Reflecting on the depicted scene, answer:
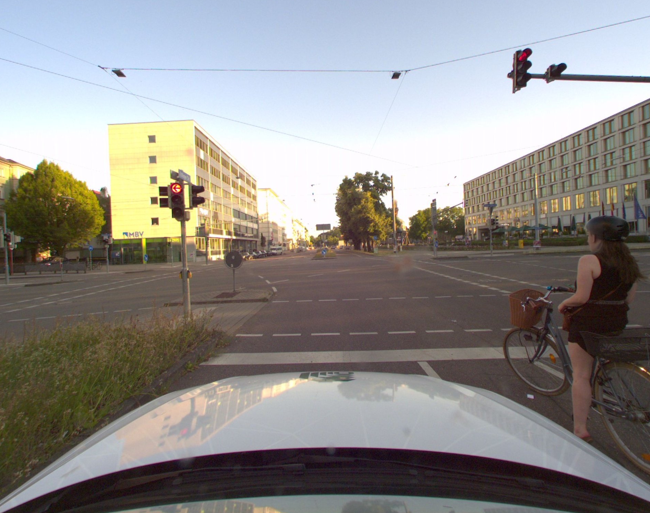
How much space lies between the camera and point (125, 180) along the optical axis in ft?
174

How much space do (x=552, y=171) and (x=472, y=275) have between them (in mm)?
79720

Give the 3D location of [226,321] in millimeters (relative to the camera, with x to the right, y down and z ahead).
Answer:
(-2055, 1349, 7020)

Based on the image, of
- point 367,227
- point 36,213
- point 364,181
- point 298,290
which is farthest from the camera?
point 364,181

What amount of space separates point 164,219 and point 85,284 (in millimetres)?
36540

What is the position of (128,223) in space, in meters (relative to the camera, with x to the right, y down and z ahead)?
(-31.62, -5.26, 53.23)

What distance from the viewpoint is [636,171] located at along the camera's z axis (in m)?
56.5

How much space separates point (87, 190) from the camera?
5153 centimetres

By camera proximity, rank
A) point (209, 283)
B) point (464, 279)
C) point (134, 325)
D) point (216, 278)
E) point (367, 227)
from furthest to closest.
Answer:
point (367, 227)
point (216, 278)
point (209, 283)
point (464, 279)
point (134, 325)

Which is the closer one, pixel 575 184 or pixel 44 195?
pixel 44 195

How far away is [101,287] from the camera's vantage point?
16.9 m

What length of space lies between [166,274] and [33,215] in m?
32.7

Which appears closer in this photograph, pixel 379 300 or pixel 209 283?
pixel 379 300

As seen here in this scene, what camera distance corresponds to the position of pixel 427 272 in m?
17.7

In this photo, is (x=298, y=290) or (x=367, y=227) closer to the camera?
(x=298, y=290)

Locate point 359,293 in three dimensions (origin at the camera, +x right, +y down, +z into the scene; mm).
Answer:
(1196, 1224, 11293)

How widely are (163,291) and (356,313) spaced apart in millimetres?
9982

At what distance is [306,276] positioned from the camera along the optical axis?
1736 centimetres

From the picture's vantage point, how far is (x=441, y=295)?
1021cm

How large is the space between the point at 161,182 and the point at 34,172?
52.7 ft

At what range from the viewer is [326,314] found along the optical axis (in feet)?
25.6

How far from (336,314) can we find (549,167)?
296 ft

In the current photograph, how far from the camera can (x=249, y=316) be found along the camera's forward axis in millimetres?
7718
